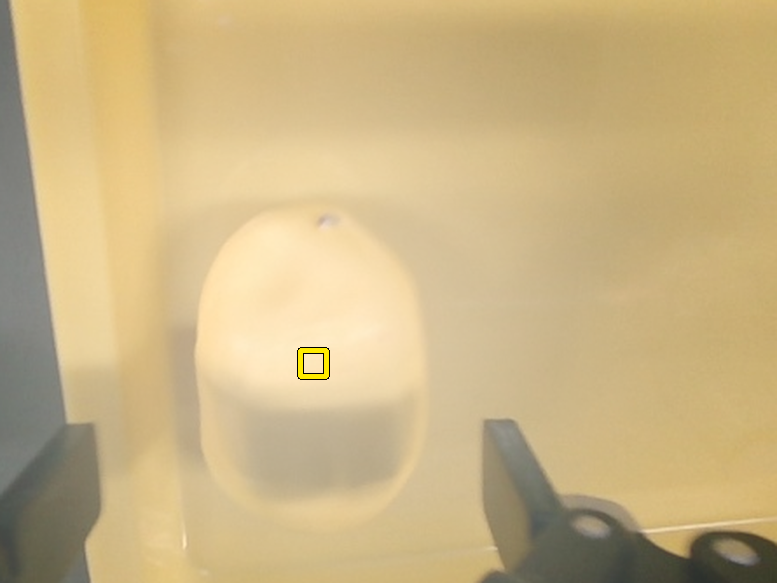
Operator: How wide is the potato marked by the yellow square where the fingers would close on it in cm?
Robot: 6.1 cm or so.
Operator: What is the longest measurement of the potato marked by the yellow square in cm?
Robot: I'd say 9.0 cm.
